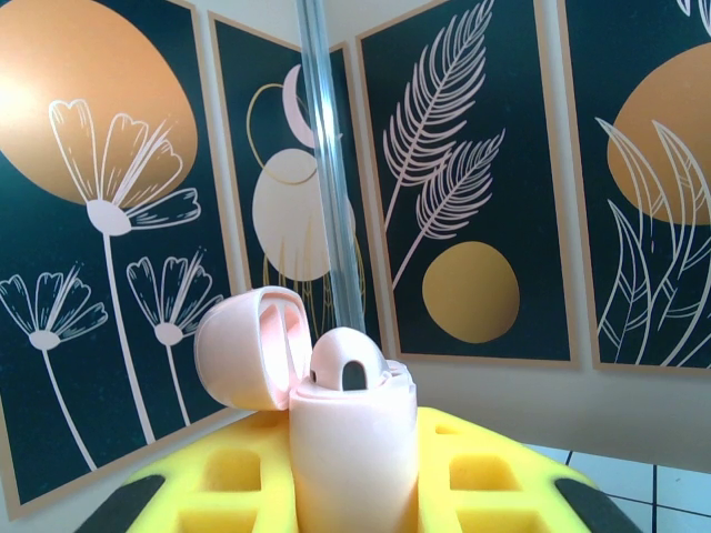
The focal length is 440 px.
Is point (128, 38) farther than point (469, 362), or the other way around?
point (469, 362)

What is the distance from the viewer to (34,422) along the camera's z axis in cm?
47.1

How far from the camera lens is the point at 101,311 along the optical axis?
0.534m

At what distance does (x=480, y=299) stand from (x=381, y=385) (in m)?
0.731

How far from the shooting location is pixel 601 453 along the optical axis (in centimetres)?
67.2

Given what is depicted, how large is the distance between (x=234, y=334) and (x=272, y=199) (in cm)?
73.4

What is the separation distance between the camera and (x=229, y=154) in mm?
708

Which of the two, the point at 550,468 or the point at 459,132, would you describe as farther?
the point at 459,132

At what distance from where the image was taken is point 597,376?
0.669 meters

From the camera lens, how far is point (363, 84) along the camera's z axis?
2.740 ft

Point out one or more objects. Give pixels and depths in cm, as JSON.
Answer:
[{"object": "case", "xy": [347, 434], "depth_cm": 6.0}]

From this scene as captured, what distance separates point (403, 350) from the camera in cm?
86.6

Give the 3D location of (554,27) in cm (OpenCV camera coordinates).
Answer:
(29.6, -35.5, 63.8)

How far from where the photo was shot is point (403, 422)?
0.063 m

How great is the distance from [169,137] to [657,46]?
26.50 inches

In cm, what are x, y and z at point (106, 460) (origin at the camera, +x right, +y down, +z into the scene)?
(-29.9, 23.1, 52.6)

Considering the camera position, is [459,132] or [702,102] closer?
[702,102]

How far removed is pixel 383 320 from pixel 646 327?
0.444m
